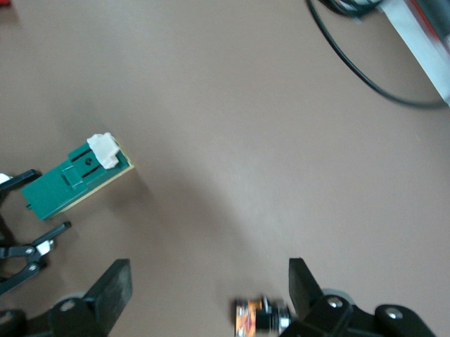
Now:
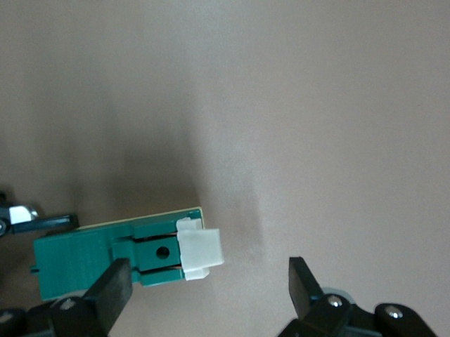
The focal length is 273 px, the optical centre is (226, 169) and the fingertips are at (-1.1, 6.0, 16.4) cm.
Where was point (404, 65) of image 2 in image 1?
out of view
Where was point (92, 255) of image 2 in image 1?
[56, 184]
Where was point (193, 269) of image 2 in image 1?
[104, 160]
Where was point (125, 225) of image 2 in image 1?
[67, 160]
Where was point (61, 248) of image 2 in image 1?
[37, 187]
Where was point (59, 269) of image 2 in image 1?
[41, 199]
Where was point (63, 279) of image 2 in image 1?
[46, 202]
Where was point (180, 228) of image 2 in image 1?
[90, 142]
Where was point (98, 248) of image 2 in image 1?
[57, 178]
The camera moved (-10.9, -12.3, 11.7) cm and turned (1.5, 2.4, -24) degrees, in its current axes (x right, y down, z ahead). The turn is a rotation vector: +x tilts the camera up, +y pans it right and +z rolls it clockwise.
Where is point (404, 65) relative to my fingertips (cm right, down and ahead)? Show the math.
In image 1: out of view, so can't triangulate
Depth ≈ 26.3 cm
Right of the camera ≈ 17.4 cm
Down from the camera ≈ -10.2 cm
From the fingertips = (right, down, depth) − fingertips = (17.4, -10.2, 26.3) − (-1.1, 6.0, 16.4) = (18.5, -16.2, 9.9) cm
Between the fingers? no
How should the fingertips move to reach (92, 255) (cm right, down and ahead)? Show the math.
In image 1: (56, 184)
Lens distortion: small
Without the rotation = (56, 184) rotated by (-1.5, -2.4, 24) degrees = (48, 117)
Disparity in y = 117 − 255 = -138 px
Pixels from centre = 117 − 169 = -52 px
Depth = (focal length × move down − pixels from centre × move ahead) ÷ disparity = (273 × (-12.3) − (-52) × 11.7) ÷ (-138) = (-3357.9 − (-608.4)) ÷ (-138) = -2749.5 ÷ (-138) = 19.9 cm
Right of the camera ≈ -9.9 cm
Down from the camera ≈ 6.4 cm
From the fingertips = (right, down, depth) − fingertips = (-9.9, 6.4, 19.9) − (-1.1, 6.0, 16.4) = (-8.8, 0.4, 3.5) cm
Between the fingers? no
